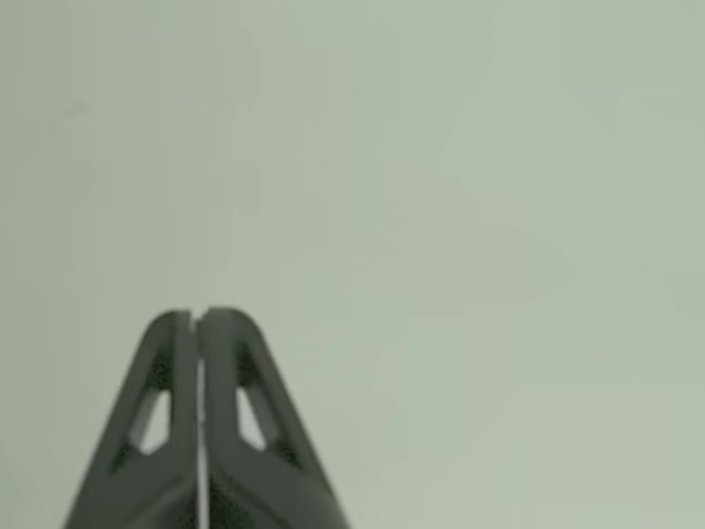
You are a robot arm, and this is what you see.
The range from the camera to the surface at (666, 325) is 80.0 cm.
The estimated depth of the surface at (417, 343) from the camera is 78.4 cm.
The distance between the camera and the surface at (526, 242) comes out to 75.3 cm.
From where the picture was taken, the surface at (374, 31) is about 66.2 cm away.
The surface at (88, 235) sits 70.2 cm from the camera.
In the real scene, the surface at (374, 31) and the surface at (88, 235) are separated by 27.7 cm, point to point.
As far as I can tell, the surface at (625, 198) is 74.5 cm from the camera.
Measured from the camera, the surface at (537, 199) is 73.7 cm away.
